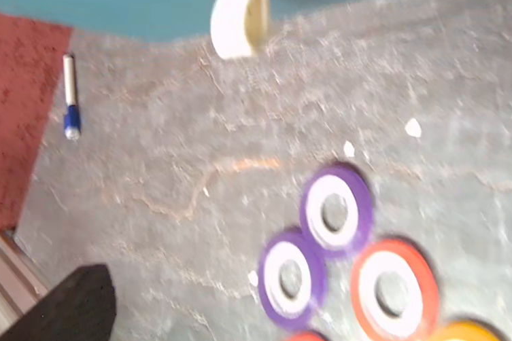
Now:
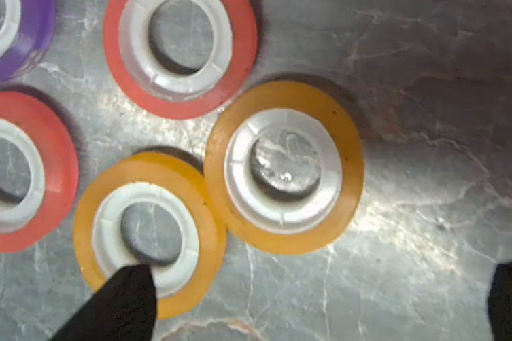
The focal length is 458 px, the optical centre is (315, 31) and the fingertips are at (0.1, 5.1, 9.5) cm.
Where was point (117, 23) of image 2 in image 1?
[358, 286]
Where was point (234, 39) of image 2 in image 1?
[423, 294]
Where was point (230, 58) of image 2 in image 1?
[422, 307]
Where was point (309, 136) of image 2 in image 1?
out of view
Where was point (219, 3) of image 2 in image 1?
[410, 270]
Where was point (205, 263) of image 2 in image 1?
out of view
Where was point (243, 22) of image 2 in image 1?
[426, 282]
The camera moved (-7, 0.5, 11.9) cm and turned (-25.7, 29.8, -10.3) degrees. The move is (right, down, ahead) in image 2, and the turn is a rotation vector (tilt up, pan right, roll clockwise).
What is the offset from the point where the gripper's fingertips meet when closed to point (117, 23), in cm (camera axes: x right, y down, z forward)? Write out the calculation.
Match in image 1: (358, 286)
Lens distortion: small
Corrected for the turn = (358, 286) rotated by (25.7, -29.8, 10.3) degrees = (86, 50)
Shift in x = 86 - 117 = -31 px
Pixels from centre = 86 - 315 = -229 px
Depth = (focal length * move right - pixels from centre * move ahead) / shift = (458 * (-7) - (-229) * 11.9) / (-31) = (-3206 - (-2725.1)) / (-31) = -480.9 / (-31) = 15.5 cm
Right of the camera = (x - centre x) * depth / focal length = (117 - 315) * 15.5 / 458 = -6.7 cm
Down from the camera = (y - centre y) * depth / focal length = (23 - 31) * 15.5 / 458 = -0.3 cm
From the fingertips = (right, down, depth) - fingertips = (-6.7, -0.3, 15.5) - (0.1, 5.1, 9.5) = (-6.8, -5.4, 6.0) cm
Between the fingers? no
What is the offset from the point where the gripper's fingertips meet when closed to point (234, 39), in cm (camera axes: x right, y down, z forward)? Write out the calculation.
Match in image 1: (423, 294)
Lens distortion: small
Corrected for the turn = (423, 294) rotated by (25.7, -29.8, 10.3) degrees = (151, 58)
Shift in x = 151 - 234 = -83 px
Pixels from centre = 151 - 315 = -164 px
Depth = (focal length * move right - pixels from centre * move ahead) / shift = (458 * (-7) - (-164) * 11.9) / (-83) = (-3206 - (-1951.6)) / (-83) = -1254.4 / (-83) = 15.1 cm
Right of the camera = (x - centre x) * depth / focal length = (234 - 315) * 15.1 / 458 = -2.7 cm
Down from the camera = (y - centre y) * depth / focal length = (39 - 31) * 15.1 / 458 = 0.3 cm
From the fingertips = (right, down, depth) - fingertips = (-2.7, 0.3, 15.1) - (0.1, 5.1, 9.5) = (-2.8, -4.8, 5.6) cm
Between the fingers? no
